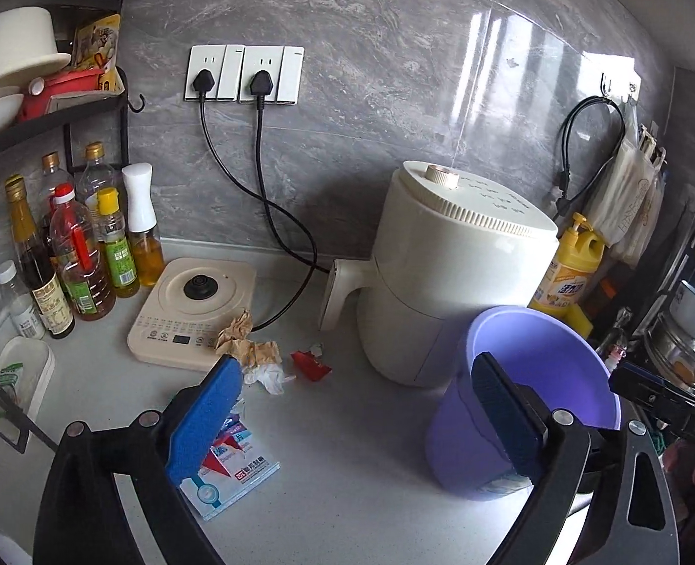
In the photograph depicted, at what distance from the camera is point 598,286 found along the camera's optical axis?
558mm

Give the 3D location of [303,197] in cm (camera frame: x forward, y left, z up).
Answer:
(46.4, 7.1, 13.6)

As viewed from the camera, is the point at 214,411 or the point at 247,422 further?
the point at 247,422

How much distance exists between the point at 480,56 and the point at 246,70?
35.1cm

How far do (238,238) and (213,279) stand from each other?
0.286ft

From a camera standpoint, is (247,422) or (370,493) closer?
(370,493)

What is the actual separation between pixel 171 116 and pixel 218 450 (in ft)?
1.52

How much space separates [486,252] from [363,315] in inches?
7.84

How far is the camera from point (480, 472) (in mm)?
214

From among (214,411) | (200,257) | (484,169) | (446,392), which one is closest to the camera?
(214,411)

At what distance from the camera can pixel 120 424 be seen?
25.2cm

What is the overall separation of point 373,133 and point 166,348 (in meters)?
0.42

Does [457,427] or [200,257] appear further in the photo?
[200,257]

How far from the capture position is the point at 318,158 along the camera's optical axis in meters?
0.43

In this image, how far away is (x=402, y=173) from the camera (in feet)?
1.08

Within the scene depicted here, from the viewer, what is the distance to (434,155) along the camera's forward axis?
43.3 centimetres

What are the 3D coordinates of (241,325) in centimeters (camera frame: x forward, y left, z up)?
(37.6, 13.9, -5.7)

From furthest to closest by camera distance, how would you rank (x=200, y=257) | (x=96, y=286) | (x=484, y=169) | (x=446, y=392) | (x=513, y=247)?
(x=200, y=257)
(x=484, y=169)
(x=96, y=286)
(x=446, y=392)
(x=513, y=247)

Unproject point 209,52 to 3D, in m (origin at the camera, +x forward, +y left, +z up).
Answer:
(0.303, 0.202, 0.325)

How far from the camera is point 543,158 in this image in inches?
16.98

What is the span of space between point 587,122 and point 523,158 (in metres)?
0.18

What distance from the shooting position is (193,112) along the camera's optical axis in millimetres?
360

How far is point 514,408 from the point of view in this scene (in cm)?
7.6
